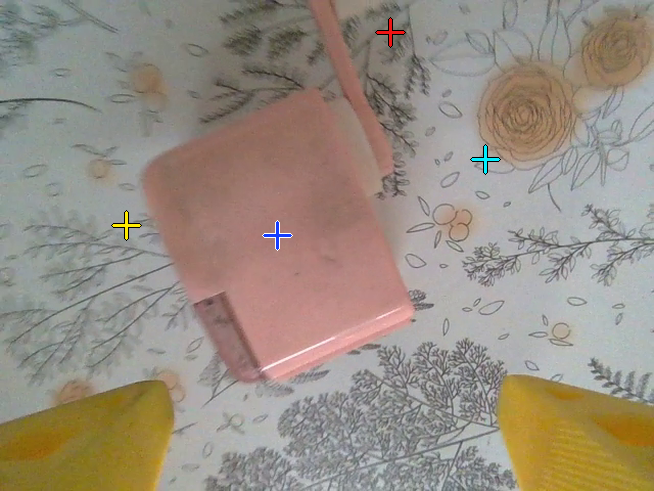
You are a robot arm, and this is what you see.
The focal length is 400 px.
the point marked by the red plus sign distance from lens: 16 centimeters
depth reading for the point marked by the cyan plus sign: 16 centimeters
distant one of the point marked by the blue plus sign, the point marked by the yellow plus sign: the point marked by the yellow plus sign
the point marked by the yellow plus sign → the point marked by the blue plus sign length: 9 centimeters
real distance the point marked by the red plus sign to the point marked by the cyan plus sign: 6 centimeters
